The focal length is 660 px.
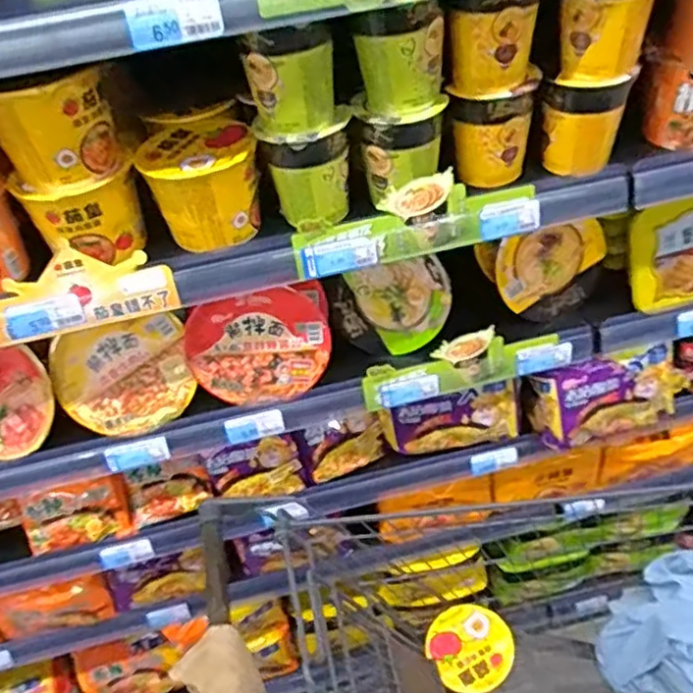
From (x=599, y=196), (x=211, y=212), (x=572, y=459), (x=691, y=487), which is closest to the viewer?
(x=211, y=212)

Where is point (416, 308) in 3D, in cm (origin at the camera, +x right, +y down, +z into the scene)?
(10.0, -5.3, 94.3)

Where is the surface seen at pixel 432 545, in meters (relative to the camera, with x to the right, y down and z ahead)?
(0.163, 0.377, 1.239)

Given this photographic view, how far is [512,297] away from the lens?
96.0 centimetres

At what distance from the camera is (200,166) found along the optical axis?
700mm

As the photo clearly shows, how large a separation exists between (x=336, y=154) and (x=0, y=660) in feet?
3.54

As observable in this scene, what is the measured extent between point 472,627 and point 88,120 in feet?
2.95

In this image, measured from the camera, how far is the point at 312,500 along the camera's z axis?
106.8 centimetres

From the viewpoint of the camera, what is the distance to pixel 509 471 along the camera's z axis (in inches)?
46.04

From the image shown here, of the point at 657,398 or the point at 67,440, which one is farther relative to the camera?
the point at 657,398

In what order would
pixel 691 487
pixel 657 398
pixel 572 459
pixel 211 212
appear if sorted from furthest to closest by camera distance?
pixel 691 487 > pixel 572 459 > pixel 657 398 > pixel 211 212

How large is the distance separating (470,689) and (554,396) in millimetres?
469

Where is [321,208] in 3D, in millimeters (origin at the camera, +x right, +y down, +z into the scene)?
(-28, -156, 757)

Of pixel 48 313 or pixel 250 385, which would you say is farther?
pixel 250 385

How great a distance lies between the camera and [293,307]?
0.85m

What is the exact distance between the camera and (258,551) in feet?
3.73

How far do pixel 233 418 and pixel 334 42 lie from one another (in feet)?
1.62

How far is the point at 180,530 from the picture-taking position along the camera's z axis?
104.8 centimetres

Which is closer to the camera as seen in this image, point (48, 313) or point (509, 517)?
point (48, 313)

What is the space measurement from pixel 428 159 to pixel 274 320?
277 millimetres

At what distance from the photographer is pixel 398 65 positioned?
671 millimetres

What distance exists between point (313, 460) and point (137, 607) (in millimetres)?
438

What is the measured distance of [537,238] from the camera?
3.105 ft
